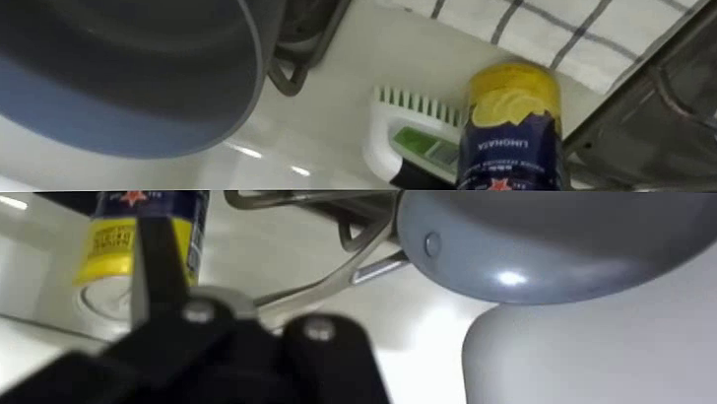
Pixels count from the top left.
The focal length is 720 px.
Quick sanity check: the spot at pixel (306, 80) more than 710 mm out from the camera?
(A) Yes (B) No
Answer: B
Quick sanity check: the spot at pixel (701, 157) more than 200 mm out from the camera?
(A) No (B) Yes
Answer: B
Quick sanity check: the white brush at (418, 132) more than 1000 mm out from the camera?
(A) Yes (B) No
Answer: B
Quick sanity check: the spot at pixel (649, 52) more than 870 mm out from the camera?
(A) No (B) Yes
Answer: A
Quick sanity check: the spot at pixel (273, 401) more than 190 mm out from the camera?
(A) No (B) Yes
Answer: A
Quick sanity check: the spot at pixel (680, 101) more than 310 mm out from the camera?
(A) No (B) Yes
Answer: B
